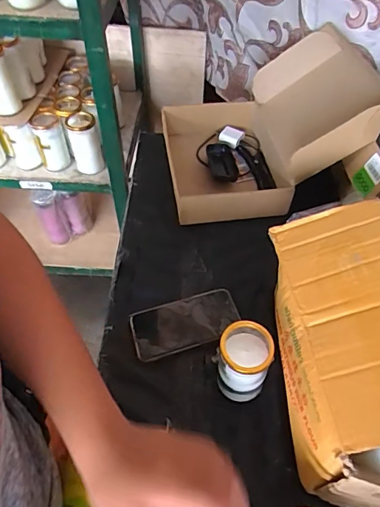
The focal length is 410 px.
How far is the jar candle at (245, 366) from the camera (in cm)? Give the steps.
Edges: (245, 320), (245, 402)
Real size: about 10.5 cm
Apparent size = 402 - 320 = 82 px
Distance from the camera = focal length * real size / apparent size = 410 * 10.5 / 82 = 52.5 cm
